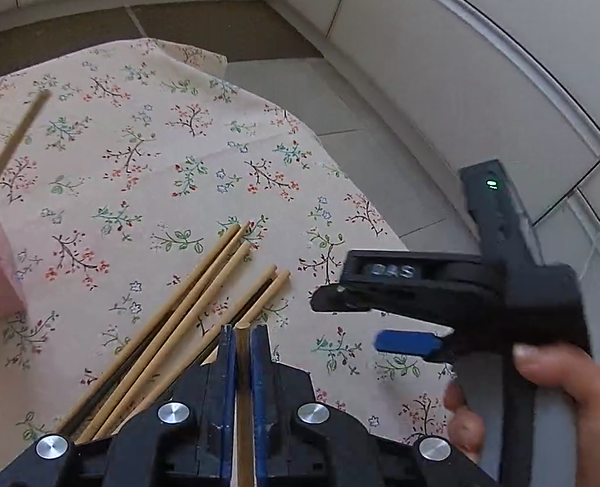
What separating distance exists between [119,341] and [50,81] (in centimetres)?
32.1

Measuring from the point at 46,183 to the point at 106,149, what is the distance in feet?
0.235

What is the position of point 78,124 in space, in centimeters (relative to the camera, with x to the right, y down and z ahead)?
(-22.9, -12.6, 34.6)

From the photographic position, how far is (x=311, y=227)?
1.225ft

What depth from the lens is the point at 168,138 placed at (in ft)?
1.245

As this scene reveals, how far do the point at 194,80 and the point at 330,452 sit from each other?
0.455 metres

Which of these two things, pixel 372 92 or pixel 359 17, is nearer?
pixel 359 17

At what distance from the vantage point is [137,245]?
0.998ft

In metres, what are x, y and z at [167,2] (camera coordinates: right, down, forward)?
(-0.402, -0.788, 1.030)

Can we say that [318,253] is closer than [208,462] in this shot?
No

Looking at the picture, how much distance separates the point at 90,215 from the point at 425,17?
2.595ft

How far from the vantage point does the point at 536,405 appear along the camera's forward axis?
5.47 inches

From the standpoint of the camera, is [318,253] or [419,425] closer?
[419,425]

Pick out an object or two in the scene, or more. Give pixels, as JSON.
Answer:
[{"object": "single chopstick", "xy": [244, 462]}]

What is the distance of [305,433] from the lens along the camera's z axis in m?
0.074

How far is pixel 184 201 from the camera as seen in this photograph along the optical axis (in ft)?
1.124

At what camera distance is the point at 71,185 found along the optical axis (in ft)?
1.025

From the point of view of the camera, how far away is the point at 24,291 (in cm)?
24.8
